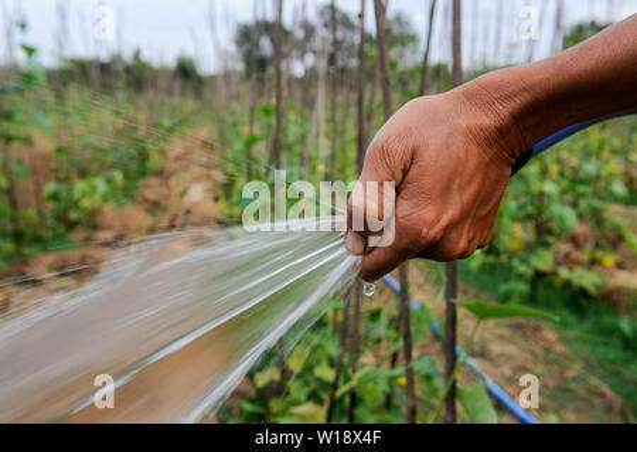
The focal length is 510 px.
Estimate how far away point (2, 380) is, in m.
0.317
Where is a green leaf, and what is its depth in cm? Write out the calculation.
Pixel: (503, 311)
Endpoints: (455, 302), (557, 318)
Apparent size = sqrt((557 - 455)^2 + (318 - 302)^2) = 103 px
Real size: about 9.0 cm
Distance = focal length * real size / apparent size = 510 * 9.0 / 103 = 44.6 cm
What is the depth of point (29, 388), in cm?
31.3
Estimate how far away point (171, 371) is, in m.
0.350
